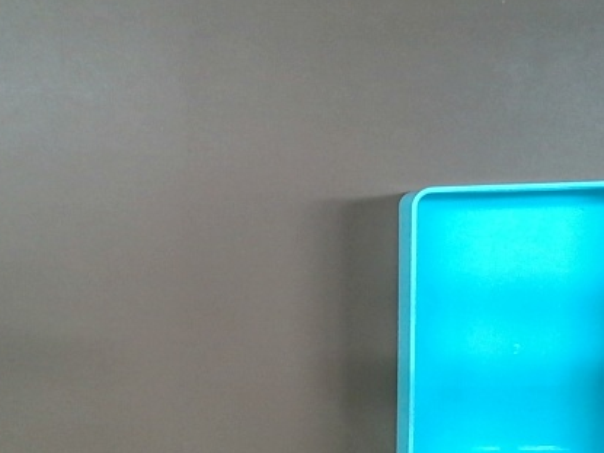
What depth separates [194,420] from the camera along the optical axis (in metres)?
0.55

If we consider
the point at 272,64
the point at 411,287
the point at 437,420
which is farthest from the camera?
the point at 437,420

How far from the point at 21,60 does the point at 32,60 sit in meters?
0.01

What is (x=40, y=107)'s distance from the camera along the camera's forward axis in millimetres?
511

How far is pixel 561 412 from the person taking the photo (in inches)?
21.65

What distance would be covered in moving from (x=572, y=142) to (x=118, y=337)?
0.46m

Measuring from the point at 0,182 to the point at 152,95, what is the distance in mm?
167

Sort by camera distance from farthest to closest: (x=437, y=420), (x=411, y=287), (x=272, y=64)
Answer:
1. (x=437, y=420)
2. (x=272, y=64)
3. (x=411, y=287)

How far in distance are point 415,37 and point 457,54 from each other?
40 mm

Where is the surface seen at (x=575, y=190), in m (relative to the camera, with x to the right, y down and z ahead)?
(0.246, -0.032, 0.529)

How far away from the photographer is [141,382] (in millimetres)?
541

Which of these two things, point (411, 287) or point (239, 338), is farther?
point (239, 338)

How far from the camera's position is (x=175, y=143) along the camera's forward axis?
51.8cm

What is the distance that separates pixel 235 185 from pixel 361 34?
0.17 metres

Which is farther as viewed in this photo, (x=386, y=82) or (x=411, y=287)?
(x=386, y=82)

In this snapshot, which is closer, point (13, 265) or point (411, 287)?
point (411, 287)

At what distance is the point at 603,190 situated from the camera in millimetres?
529

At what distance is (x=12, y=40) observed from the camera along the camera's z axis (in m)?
0.50

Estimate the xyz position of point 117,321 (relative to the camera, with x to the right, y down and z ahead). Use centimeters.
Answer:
(-18.1, 9.2, 53.3)

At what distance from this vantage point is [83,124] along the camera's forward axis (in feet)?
1.69

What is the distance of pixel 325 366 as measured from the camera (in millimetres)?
543

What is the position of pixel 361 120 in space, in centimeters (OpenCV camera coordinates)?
(5.2, -9.4, 52.0)

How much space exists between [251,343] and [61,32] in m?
0.33
